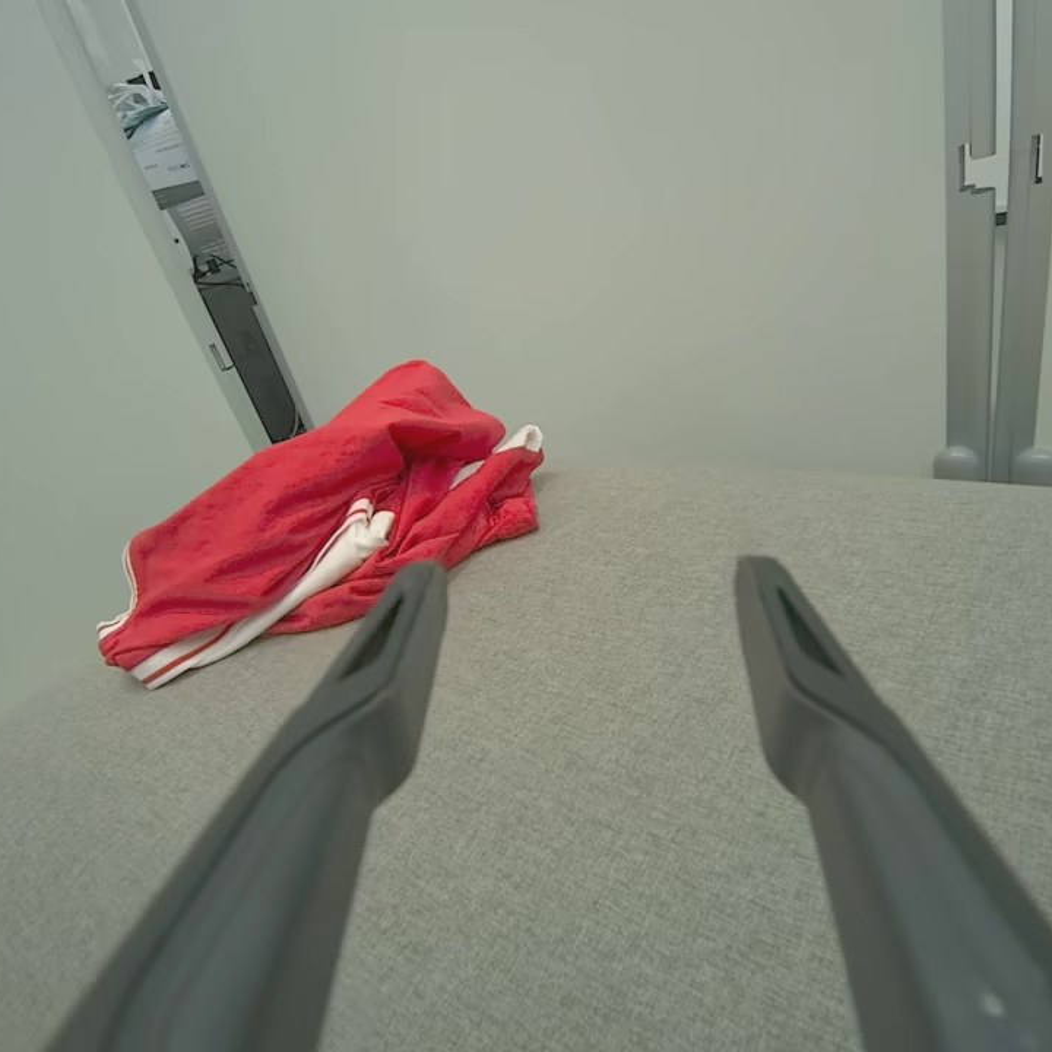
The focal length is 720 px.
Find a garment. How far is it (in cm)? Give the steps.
Position in the image: (392, 487)
Edge pixels: (100, 629), (504, 429)
Apparent size = √((504 - 100)² + (629 - 429)²) = 451 px
Physical size ≈ 27.5 cm
Distance = focal length × physical size / apparent size = 720 × 27.5 / 451 = 43.9 cm
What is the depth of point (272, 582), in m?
0.392
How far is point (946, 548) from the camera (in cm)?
32.8
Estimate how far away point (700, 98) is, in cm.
64.2
